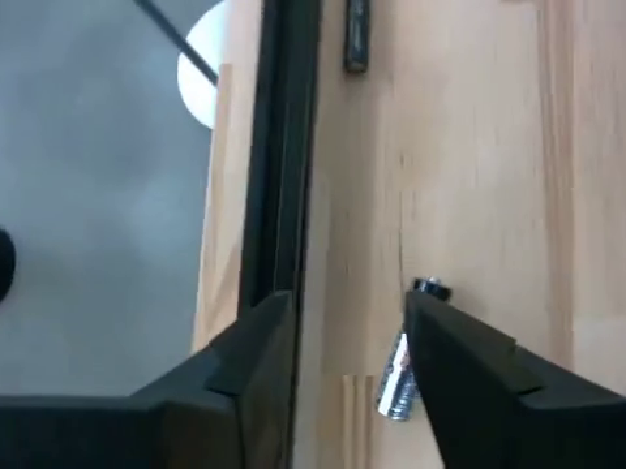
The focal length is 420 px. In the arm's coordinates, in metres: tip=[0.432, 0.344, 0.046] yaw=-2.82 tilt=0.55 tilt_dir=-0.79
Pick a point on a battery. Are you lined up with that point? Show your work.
Battery: at (395, 378)
Going straight down, the gripper lands at: (379, 307)
Gap right in the picture ≈ 0.005 m
Gap up in the picture ≈ -0.026 m
Picture right, in the arm's axes = (cos(yaw), sin(yaw)) = (cos(-2.82), sin(-2.82)) = (-0.949, -0.316)
Picture up, in the arm's axes = (-sin(yaw), cos(yaw)) = (0.316, -0.949)
Move = gap right × picture right + gap up × picture up = 0.005 × (-0.949, -0.316) + (-0.026) × (0.316, -0.949) = (-0.013, 0.023) m
Goal = tip + move = (0.432, 0.344) + (-0.013, 0.023) = (0.419, 0.367) m
Distance to move = √((-0.013)² + 0.023²) = 0.026 m
Lined up (within 0.02 m)? 0.026 ≥ 0.02, so no
